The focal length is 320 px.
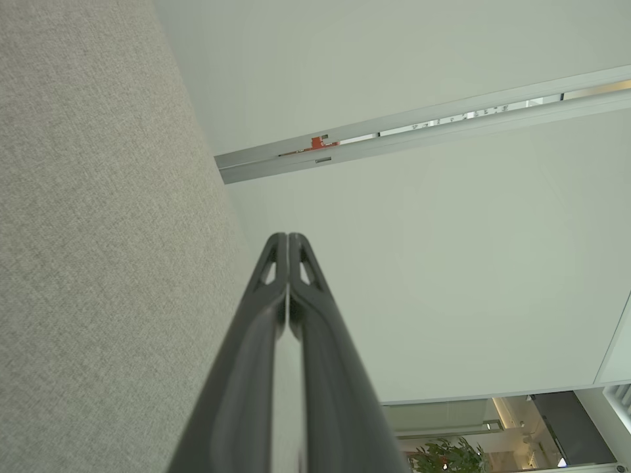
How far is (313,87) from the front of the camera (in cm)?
63.6

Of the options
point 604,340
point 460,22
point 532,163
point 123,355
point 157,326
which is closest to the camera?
point 123,355

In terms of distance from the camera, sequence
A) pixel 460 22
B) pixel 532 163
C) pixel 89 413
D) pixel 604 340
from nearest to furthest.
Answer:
pixel 89 413
pixel 460 22
pixel 532 163
pixel 604 340

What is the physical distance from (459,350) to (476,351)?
0.170ft

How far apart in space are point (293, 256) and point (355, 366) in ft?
0.121

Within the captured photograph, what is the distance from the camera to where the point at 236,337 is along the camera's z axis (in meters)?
0.067

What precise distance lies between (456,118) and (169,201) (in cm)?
61.8

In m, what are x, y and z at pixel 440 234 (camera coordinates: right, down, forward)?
(0.308, -0.006, 0.834)

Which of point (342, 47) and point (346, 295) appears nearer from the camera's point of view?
point (342, 47)

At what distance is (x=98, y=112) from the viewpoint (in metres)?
0.196

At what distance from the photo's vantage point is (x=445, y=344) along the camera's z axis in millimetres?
1054

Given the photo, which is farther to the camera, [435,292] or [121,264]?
[435,292]

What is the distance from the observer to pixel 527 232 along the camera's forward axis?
2.733ft

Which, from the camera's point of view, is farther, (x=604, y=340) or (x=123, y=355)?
(x=604, y=340)

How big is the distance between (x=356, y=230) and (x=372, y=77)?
0.353m

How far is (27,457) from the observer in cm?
12.8

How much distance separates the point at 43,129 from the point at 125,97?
8.8cm

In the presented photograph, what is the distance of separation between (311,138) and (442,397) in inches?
40.31

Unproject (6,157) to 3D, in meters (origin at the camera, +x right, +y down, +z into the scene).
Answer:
(-0.147, -0.037, 0.133)

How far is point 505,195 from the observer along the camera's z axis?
0.776m

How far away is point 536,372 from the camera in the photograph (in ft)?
3.714

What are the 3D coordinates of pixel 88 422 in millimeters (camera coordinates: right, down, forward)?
(-122, 101, 160)

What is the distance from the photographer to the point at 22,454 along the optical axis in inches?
4.95
